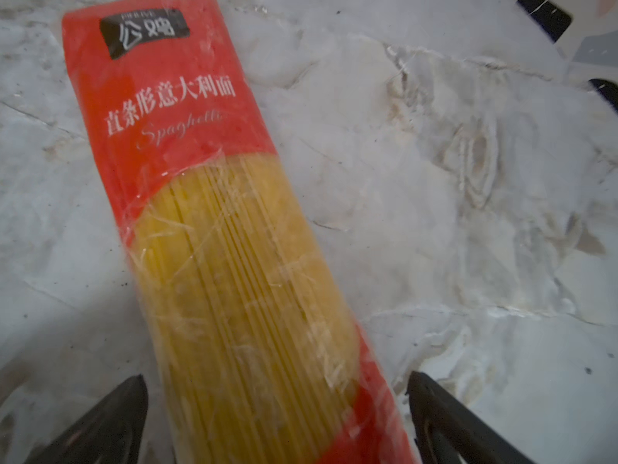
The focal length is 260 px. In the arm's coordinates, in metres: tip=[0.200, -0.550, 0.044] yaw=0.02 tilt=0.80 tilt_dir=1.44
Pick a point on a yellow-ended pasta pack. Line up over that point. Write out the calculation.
Yellow-ended pasta pack: pixel (278, 392)
Going straight down, the gripper lands at: (277, 393)
Error right in the image ≈ -0.001 m
Error up in the image ≈ 0.001 m
Image right, in the arm's axes = (cos(yaw), sin(yaw)) = (cos(0.02), sin(0.02)) = (1.000, 0.020)
Image up, in the arm's axes = (-sin(yaw), cos(yaw)) = (-0.020, 1.000)
Move = error right × image right + error up × image up = -0.001 × (1.000, 0.020) + 0.001 × (-0.020, 1.000) = (-0.001, 0.001) m
Goal = tip + move = (0.200, -0.550) + (-0.001, 0.001) = (0.199, -0.549) m
Length of the move = √((-0.001)² + 0.001²) = 0.001 m
Already lined up (within 0.02 m)? 0.001 < 0.02, so yes
